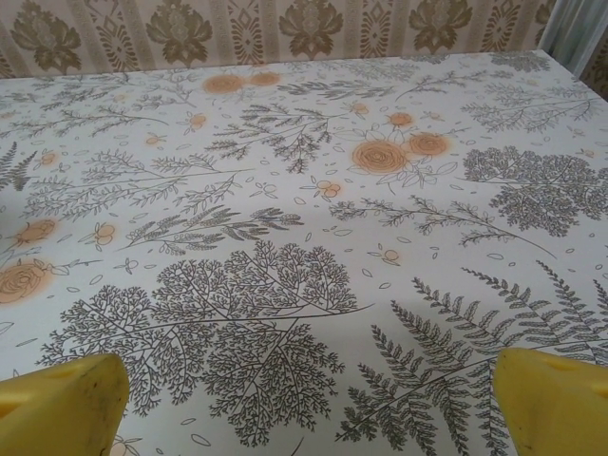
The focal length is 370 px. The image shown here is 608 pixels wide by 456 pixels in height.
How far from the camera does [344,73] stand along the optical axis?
0.368 m

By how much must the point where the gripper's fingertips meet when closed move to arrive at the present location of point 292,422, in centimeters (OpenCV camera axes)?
(-0.7, 4.5, 6.0)

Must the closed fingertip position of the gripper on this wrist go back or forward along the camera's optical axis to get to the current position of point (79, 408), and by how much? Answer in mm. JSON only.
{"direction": "back", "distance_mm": 17}

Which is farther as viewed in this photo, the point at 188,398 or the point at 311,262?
the point at 311,262

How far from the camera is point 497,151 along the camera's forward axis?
0.276 metres

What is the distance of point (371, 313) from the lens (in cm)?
18.7

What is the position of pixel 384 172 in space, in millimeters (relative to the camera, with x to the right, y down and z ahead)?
(55, -39, 262)

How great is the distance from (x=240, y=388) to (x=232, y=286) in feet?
0.181

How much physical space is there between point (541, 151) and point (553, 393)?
0.255 metres

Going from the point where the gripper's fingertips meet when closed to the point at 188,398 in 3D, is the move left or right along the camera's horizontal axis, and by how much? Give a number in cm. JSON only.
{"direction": "left", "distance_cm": 5.3}

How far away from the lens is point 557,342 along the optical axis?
17.4 cm

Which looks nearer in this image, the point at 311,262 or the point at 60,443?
the point at 60,443

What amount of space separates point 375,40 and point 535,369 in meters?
0.416

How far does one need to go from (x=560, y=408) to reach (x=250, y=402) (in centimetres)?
12.2

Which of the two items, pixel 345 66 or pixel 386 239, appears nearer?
pixel 386 239

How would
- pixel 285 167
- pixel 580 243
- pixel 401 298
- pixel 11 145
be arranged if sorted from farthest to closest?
pixel 11 145
pixel 285 167
pixel 580 243
pixel 401 298

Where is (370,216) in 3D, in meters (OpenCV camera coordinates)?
(0.040, -0.007, 0.233)

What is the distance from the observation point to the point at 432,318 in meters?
0.184

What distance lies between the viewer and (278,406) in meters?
0.158

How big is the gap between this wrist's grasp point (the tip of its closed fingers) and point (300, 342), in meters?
0.086

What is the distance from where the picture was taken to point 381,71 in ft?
1.211

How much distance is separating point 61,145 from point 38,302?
15.5 cm

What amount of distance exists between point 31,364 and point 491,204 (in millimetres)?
269

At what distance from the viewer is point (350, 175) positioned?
0.261 metres

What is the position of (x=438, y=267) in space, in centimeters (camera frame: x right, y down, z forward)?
(7.3, 2.2, 20.5)

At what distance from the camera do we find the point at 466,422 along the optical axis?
5.95 inches

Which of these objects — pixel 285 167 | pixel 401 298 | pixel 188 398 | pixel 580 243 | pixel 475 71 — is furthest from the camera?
pixel 475 71
